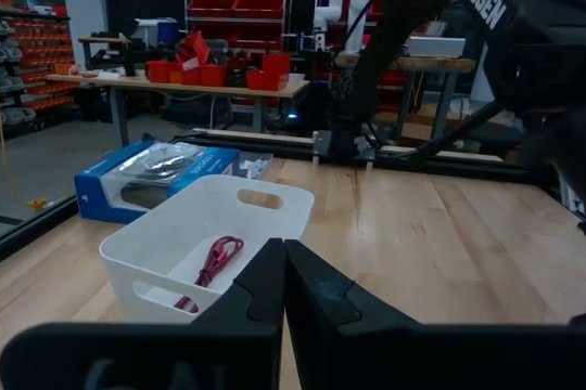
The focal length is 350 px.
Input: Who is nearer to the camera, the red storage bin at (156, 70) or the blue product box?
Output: the blue product box
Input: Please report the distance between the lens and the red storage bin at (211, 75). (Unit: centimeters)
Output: ~229.1 cm
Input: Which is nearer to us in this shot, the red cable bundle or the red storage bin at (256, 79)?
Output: the red cable bundle
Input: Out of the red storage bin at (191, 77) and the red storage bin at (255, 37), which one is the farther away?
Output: the red storage bin at (255, 37)
